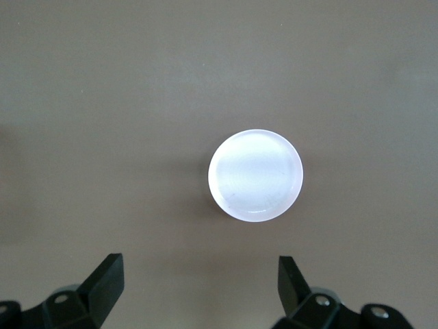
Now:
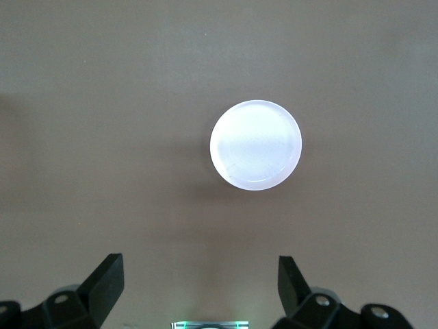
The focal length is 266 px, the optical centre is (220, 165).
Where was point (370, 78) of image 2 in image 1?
[370, 107]
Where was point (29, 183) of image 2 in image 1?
[20, 214]
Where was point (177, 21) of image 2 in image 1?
[175, 52]
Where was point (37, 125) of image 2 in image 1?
[31, 154]
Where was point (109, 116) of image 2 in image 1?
[105, 145]
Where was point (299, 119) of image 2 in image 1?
[299, 148]
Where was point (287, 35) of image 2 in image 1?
[286, 65]
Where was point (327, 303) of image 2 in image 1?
on the gripper
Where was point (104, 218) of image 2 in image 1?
[97, 251]
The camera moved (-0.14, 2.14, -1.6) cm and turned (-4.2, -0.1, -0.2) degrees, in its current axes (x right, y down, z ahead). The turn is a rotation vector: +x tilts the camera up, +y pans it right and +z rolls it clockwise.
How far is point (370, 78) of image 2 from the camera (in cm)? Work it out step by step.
In image 1: (370, 107)
Lens distortion: small
Without the rotation = (370, 107) rotated by (4.2, 0.1, 0.2) degrees = (374, 87)
Parallax in y = 87 - 78 = 9 px, too small to triangulate
Depth ≈ 51.6 cm
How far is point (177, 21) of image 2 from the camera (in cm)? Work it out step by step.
In image 1: (175, 52)
Lens distortion: small
Without the rotation = (175, 52) rotated by (4.2, 0.1, 0.2) degrees = (174, 28)
Parallax in y = 28 - 21 = 7 px, too small to triangulate
Depth ≈ 49.3 cm
